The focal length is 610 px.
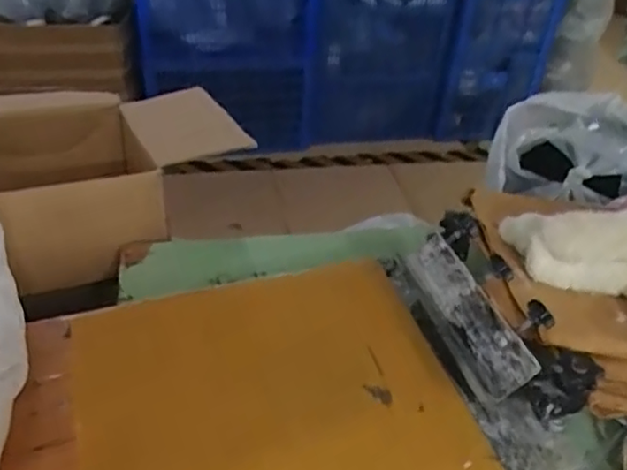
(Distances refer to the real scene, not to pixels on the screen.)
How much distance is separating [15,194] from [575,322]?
73.7 cm

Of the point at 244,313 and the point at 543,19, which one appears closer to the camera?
the point at 244,313

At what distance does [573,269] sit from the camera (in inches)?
30.57

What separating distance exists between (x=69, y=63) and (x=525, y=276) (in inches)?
70.69

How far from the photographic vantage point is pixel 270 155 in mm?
2443

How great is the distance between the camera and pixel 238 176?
244.2 centimetres

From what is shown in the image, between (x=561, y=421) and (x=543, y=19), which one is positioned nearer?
(x=561, y=421)

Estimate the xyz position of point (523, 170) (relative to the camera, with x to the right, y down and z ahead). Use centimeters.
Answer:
(43.7, -13.4, 125.6)

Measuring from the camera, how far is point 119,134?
1236mm

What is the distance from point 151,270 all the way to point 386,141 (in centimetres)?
178.0

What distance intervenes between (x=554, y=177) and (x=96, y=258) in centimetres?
88.9

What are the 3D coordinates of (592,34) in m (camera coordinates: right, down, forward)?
(1.191, -0.854, 2.555)

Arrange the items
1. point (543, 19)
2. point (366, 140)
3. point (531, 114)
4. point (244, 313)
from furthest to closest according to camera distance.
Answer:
point (366, 140), point (543, 19), point (531, 114), point (244, 313)

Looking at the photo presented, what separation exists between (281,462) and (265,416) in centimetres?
5.3

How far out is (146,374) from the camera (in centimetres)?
69.3

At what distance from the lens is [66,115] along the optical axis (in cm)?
115.1

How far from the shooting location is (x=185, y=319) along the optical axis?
74.9 cm

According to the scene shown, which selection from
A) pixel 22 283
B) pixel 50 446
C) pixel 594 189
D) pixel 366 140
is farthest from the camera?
pixel 366 140

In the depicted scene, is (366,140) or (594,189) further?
(366,140)

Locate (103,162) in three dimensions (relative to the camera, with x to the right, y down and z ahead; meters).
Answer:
(-0.426, -0.148, 1.271)

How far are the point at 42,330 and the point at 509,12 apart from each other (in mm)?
2062

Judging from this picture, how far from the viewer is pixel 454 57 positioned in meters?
2.360

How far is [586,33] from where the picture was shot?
2528 mm
